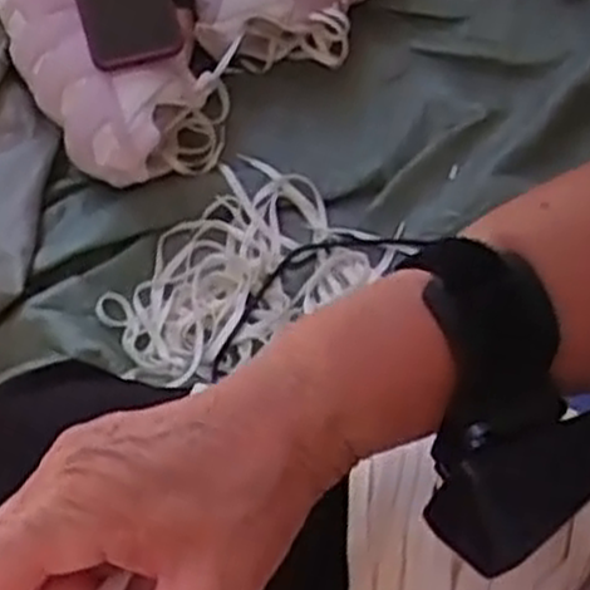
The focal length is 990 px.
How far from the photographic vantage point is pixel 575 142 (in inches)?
39.37

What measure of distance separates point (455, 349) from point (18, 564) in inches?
5.58

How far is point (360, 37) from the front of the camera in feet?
3.332

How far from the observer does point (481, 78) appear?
101.6 centimetres

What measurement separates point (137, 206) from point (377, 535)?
579 mm

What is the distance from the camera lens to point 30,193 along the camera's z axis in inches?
34.80

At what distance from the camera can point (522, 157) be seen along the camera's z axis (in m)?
0.970

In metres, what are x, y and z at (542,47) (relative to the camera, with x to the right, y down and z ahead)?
(0.252, -0.253, 1.021)

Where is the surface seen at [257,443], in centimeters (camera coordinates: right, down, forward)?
(-1.1, 4.3, 29.1)

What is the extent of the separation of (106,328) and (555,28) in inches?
22.02

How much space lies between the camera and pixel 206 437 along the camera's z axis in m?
0.291

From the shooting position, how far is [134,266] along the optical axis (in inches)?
33.96

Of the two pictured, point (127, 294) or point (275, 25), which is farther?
point (275, 25)

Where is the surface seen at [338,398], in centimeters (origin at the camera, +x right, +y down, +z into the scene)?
(1.3, 3.1, 29.9)

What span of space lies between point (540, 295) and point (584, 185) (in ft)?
0.152

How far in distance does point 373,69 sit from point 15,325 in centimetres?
44.8

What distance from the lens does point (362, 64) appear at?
3.290ft

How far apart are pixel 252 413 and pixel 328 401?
2.3 centimetres

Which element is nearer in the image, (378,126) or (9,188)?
(9,188)

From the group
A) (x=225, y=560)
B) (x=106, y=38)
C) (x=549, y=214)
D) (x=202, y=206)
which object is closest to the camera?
(x=225, y=560)

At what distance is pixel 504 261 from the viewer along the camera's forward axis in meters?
0.312

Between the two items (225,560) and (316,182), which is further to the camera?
(316,182)

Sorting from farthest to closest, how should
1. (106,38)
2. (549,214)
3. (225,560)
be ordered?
(106,38)
(549,214)
(225,560)
